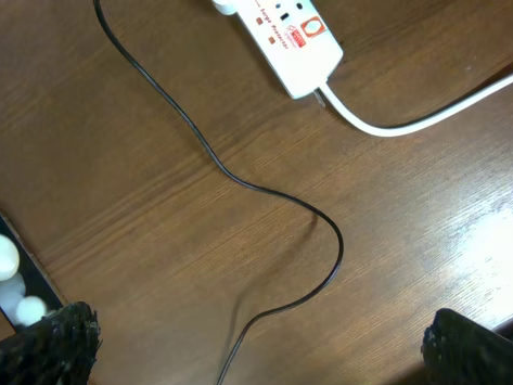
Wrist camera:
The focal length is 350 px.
the socket at (290, 30) side relative to gripper (left/right): right
the phone at (4, 276) side relative to gripper (left/right): left
the phone at (4, 276) approach depth from fingertips: 25.7 cm
Own-frame vertical gripper shift toward the socket at (290, 30): up
